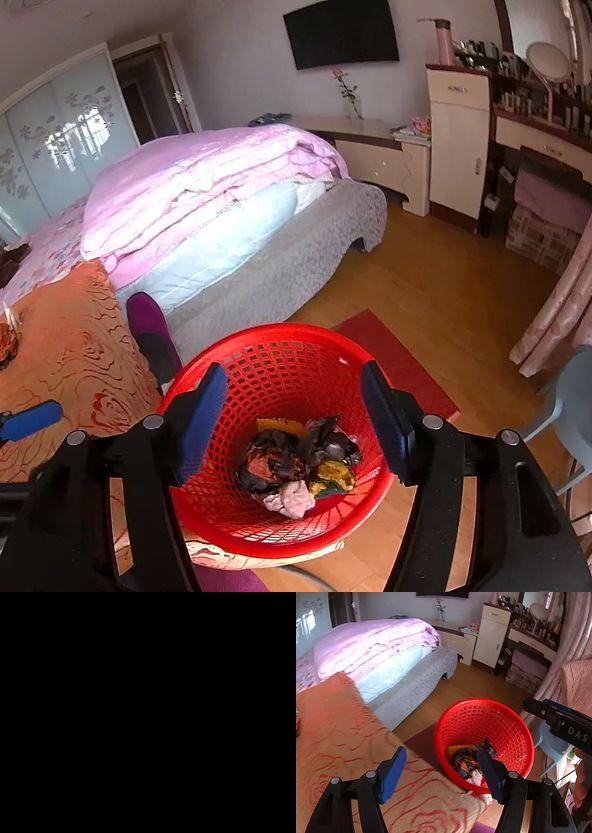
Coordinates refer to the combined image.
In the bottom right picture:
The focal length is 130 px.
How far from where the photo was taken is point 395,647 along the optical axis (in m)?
0.664

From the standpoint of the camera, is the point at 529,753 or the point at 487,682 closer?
the point at 529,753

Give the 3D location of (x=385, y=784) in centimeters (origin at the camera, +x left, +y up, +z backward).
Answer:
(3.6, -4.4, -6.6)

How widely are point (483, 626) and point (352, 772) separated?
144.4 cm

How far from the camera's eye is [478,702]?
0.291 meters

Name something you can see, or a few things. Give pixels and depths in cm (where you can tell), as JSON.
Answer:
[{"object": "red mesh basket", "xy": [483, 702]}, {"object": "orange rose-patterned blanket", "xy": [334, 723], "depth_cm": 15.9}]

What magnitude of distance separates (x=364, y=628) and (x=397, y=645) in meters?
0.310

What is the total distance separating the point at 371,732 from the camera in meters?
0.160

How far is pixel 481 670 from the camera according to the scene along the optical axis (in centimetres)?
144.4

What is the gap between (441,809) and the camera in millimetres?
109

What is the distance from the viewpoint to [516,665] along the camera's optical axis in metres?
1.205

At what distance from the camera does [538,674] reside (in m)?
1.112

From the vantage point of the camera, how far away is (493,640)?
3.734 feet

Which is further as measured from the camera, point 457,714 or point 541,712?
point 457,714

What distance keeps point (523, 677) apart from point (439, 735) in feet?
4.572

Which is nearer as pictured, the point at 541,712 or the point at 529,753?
the point at 541,712

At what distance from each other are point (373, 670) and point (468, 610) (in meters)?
1.508

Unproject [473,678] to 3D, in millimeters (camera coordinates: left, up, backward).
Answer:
(-308, 357, -1314)
